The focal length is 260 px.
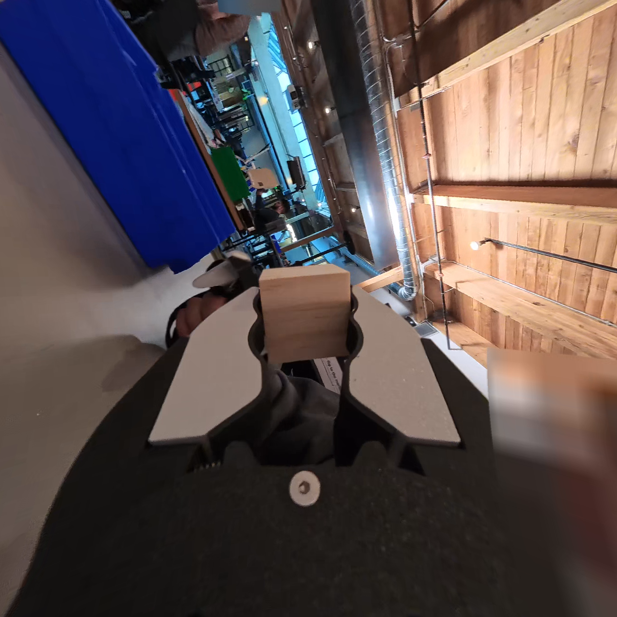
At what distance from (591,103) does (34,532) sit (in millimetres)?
3345

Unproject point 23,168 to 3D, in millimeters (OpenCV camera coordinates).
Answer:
(-239, -118, 218)

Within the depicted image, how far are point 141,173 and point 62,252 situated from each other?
13.6cm

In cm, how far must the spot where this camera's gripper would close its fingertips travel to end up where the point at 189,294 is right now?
35.8

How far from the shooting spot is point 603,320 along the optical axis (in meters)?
2.488

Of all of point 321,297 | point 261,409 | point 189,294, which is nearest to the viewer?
point 261,409

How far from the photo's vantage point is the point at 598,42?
178.6 cm

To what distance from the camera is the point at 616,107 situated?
183.1 centimetres

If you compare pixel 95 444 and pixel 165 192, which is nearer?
pixel 95 444

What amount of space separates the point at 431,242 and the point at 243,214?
3820 mm

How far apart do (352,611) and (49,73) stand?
44.8 cm

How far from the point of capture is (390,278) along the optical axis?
15.253ft

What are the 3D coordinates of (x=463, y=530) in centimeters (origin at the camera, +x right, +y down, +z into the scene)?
(2.6, 3.7, 4.4)

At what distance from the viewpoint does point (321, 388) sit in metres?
0.555

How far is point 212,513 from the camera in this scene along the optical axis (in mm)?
46

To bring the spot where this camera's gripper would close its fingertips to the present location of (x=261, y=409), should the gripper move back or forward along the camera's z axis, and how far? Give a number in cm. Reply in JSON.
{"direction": "back", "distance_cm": 7.2}

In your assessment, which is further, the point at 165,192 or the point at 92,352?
the point at 165,192

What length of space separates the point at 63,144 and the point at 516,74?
3561mm

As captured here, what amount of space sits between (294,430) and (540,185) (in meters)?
3.420

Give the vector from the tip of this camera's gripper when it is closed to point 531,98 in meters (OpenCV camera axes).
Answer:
(1.989, -1.866, 2.165)

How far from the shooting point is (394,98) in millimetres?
3540

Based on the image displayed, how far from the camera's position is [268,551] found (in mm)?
42

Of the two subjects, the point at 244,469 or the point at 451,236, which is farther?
the point at 451,236

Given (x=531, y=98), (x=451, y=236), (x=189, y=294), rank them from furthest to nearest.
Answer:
(x=451, y=236)
(x=531, y=98)
(x=189, y=294)

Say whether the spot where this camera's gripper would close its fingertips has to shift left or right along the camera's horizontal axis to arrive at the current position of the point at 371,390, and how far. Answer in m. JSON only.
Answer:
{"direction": "right", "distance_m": 0.019}

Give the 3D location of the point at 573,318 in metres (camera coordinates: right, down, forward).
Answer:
(2.721, 0.101, 2.658)

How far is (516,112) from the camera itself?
247.0cm
